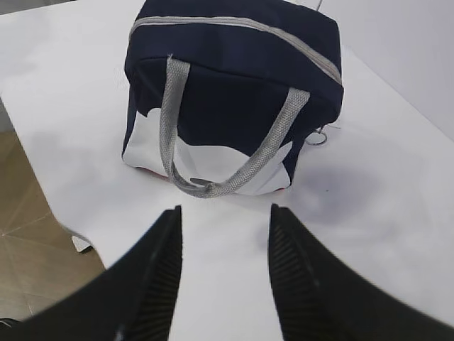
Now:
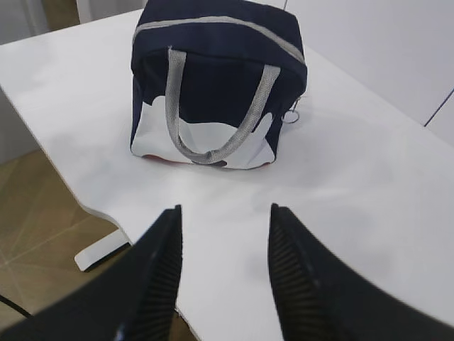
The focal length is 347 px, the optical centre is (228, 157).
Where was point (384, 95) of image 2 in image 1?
[425, 113]
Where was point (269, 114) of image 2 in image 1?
[290, 142]
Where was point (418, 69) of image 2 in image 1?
out of view
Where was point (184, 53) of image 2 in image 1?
[188, 65]
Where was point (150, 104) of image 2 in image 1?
[145, 115]
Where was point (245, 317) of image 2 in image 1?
out of view
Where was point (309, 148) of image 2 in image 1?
[331, 173]
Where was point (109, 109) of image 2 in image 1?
[105, 104]
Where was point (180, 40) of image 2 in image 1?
[185, 46]
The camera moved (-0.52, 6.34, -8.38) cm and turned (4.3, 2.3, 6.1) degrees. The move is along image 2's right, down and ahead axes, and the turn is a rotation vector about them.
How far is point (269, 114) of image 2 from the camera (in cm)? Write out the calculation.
Same point in image 1: (290, 142)
Lens distortion: small
Without the rotation = (290, 142) rotated by (-4.3, -2.3, -6.1) degrees = (275, 162)
Shift in y = 162 - 114 = 48 px
Pixels from centre = 162 - 157 = 5 px
Depth = (focal length * move down - pixels from centre * move ahead) / shift = (347 * 6.34 - 5 * (-8.38)) / 48 = (2199.98 - (-41.9)) / 48 = 2241.88 / 48 = 46.7 cm
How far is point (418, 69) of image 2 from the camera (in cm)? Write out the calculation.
Same point in image 1: out of view, so can't triangulate
Depth: about 67.1 cm
